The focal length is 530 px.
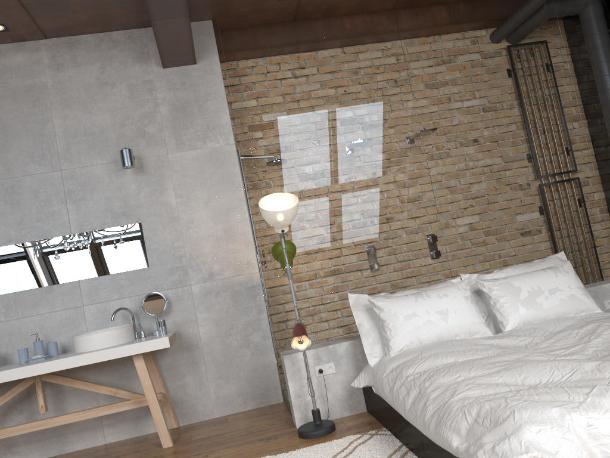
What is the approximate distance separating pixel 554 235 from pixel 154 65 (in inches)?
143

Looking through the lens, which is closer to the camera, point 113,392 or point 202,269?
point 113,392

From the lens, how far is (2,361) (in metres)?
4.14

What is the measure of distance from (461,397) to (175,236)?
9.36ft

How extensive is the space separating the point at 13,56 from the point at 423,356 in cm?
402

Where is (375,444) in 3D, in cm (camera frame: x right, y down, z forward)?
(40, 121, 296)

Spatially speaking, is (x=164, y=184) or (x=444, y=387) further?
(x=164, y=184)

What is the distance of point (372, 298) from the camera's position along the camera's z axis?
11.6 ft

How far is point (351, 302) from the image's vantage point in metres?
3.71

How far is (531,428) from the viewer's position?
70.5 inches

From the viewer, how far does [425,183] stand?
413cm

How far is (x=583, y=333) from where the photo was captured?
2.95 meters

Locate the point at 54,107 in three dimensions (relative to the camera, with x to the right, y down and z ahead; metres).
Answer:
(-2.08, -1.01, 4.40)

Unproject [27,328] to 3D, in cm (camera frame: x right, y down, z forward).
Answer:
(-220, 79, 419)

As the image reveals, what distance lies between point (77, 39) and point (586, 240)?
4.55 metres

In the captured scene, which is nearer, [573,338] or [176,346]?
[573,338]

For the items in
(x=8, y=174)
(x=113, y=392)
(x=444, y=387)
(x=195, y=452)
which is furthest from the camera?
(x=8, y=174)

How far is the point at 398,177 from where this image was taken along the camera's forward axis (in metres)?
4.11

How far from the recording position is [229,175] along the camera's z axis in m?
4.55

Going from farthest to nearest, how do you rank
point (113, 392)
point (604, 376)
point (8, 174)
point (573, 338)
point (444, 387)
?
point (8, 174), point (113, 392), point (573, 338), point (444, 387), point (604, 376)

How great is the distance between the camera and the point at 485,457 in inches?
70.4

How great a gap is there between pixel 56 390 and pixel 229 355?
53.7 inches

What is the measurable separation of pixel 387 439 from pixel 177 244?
7.72ft
